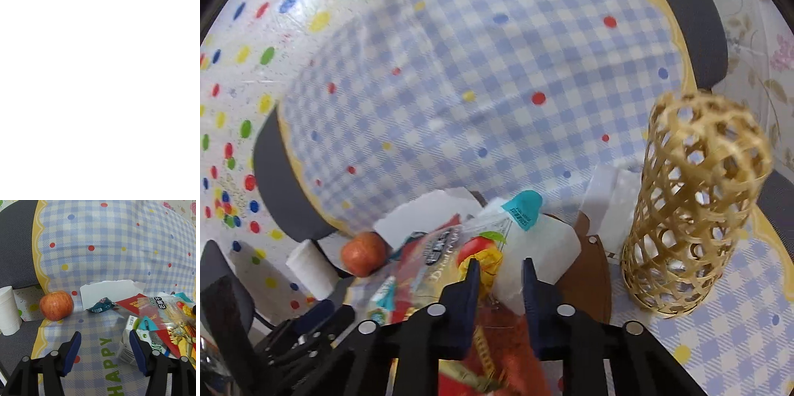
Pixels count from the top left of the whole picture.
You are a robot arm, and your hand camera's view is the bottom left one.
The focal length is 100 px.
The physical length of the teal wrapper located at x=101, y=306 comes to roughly 62 mm.
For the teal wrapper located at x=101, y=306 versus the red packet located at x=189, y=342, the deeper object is the teal wrapper.
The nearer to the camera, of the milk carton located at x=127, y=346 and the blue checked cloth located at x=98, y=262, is the milk carton.
